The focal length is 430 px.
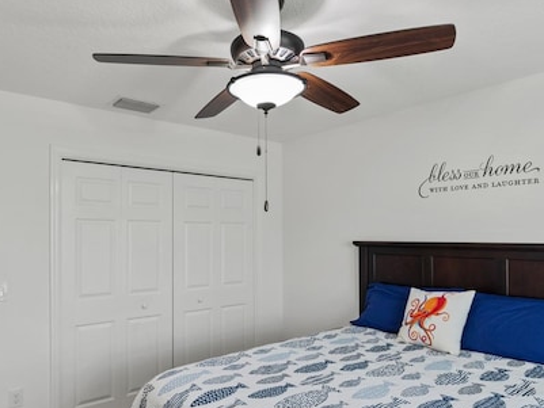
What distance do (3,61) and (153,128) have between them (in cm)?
122

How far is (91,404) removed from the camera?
2.94 meters

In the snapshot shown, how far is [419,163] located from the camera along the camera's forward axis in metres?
3.18

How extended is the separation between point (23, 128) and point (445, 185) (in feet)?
9.36

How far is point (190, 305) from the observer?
11.6 feet

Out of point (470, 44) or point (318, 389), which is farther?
point (470, 44)

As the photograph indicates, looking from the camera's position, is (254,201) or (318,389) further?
(254,201)

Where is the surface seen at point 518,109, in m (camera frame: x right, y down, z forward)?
(1.46, -0.56, 2.72)

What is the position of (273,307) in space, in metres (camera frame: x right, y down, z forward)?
(0.01, 1.01, 4.11)

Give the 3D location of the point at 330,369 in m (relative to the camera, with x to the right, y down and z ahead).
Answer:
(0.29, 0.83, 2.10)

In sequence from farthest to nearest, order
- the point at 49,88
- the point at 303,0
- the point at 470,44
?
1. the point at 49,88
2. the point at 470,44
3. the point at 303,0

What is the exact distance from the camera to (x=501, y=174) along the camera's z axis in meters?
2.77

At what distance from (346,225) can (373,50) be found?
2151mm

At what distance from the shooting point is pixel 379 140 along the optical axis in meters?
3.43

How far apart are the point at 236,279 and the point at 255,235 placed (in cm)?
46

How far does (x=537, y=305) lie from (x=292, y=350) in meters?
1.35

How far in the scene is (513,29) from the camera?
6.97ft

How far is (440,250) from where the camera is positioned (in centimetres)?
299

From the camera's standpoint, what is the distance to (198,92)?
2819 mm

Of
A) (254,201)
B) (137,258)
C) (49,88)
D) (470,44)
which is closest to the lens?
(470,44)

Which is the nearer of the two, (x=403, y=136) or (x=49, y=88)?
(x=49, y=88)

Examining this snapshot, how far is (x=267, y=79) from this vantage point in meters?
1.64

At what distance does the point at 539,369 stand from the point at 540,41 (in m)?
1.60
